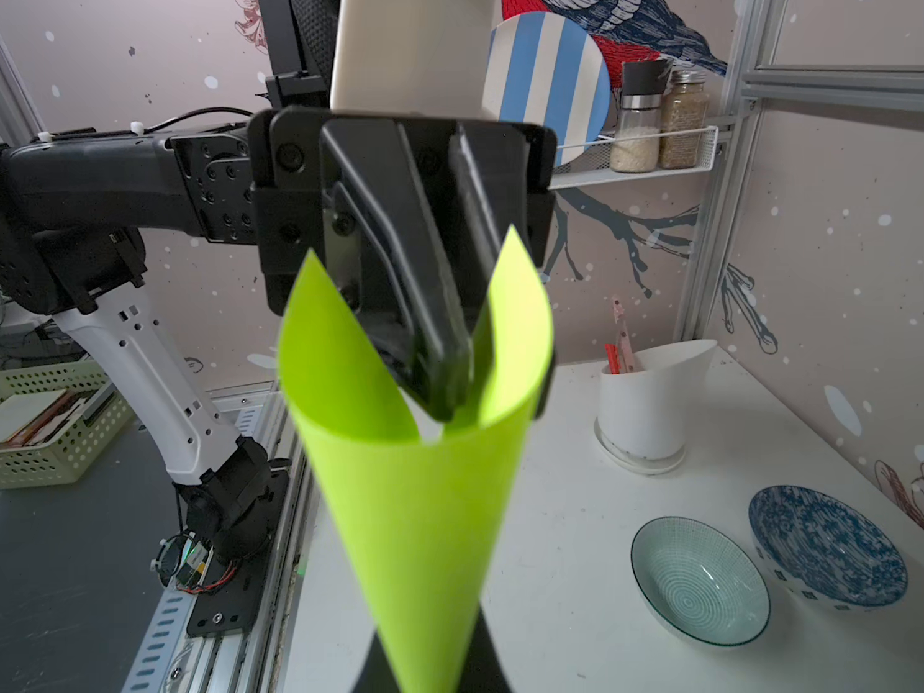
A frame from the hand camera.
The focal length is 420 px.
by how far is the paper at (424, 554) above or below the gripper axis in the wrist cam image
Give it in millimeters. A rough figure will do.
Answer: Up 47mm
